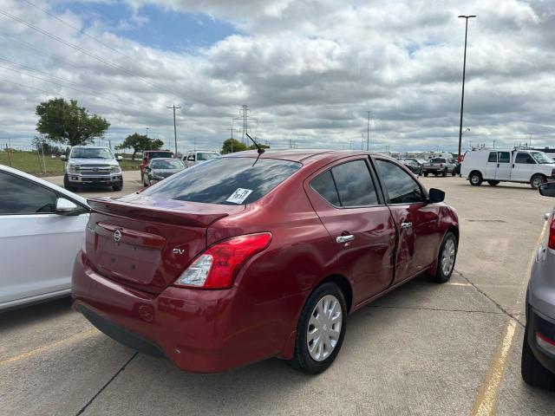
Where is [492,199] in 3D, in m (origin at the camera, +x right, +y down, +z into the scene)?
(8.34, -0.32, 16.52)

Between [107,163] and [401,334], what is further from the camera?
[107,163]

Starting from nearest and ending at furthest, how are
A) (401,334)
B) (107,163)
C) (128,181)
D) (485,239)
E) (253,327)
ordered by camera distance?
(253,327)
(401,334)
(485,239)
(107,163)
(128,181)

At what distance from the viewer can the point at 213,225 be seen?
247cm

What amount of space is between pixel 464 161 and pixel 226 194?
990 inches

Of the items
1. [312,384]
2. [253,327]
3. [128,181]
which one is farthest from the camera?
[128,181]

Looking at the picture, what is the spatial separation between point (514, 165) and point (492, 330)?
2188cm

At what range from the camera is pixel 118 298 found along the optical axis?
8.88ft

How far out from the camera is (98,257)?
300 centimetres

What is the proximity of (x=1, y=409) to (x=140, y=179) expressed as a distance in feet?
87.7

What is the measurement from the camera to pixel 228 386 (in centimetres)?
294

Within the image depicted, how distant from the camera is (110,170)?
16.7m

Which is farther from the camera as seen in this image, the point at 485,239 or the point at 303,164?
the point at 485,239

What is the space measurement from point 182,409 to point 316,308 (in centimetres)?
107

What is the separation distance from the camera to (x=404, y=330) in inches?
152

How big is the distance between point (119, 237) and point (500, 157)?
970 inches

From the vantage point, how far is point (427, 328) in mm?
3924

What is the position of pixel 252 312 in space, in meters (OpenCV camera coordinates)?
(-0.14, 0.61, 2.48)

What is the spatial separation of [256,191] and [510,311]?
3138 mm

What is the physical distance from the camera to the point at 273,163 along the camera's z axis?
3432mm

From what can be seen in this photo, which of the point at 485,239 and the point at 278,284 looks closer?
the point at 278,284

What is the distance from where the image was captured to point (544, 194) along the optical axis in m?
3.50

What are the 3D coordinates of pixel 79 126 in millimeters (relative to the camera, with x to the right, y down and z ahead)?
(-29358, -12141, 63219)
